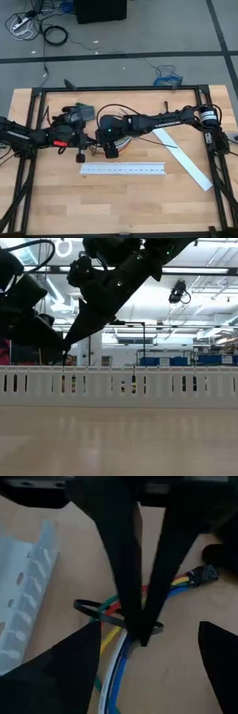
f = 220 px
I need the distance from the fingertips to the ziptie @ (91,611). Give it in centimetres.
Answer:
around 10.4 centimetres
